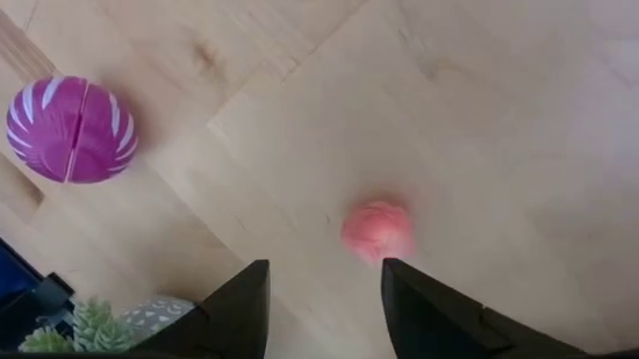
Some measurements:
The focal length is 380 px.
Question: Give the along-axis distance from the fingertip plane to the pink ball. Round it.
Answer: 0.05 meters

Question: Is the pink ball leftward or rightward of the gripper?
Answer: Right

